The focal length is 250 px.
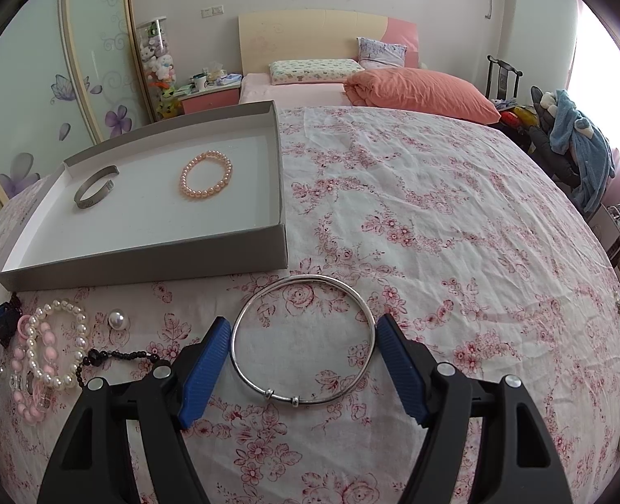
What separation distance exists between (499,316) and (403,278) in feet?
0.230

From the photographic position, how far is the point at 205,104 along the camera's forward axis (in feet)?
4.848

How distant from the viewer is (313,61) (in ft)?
4.764

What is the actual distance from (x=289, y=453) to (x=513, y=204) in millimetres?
276

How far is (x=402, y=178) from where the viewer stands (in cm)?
20.0

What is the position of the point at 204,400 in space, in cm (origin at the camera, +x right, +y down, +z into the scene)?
(-3.8, 5.3, 7.4)

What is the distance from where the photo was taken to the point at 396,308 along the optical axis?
12.6 cm

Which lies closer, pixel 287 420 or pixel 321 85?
pixel 287 420

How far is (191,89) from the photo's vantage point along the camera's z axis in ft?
4.685

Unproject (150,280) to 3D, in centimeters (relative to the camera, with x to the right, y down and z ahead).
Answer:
(-9.6, 1.7, 12.9)

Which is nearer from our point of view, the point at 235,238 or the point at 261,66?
the point at 235,238

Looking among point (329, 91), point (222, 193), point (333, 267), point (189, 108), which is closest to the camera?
point (333, 267)

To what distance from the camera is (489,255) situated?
5.86 inches

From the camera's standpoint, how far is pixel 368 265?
14.4 centimetres

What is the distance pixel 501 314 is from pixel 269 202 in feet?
0.570

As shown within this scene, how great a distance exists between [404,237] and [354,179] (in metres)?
0.068

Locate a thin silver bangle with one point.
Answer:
[303, 338]

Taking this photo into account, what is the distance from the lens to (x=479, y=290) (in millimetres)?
132
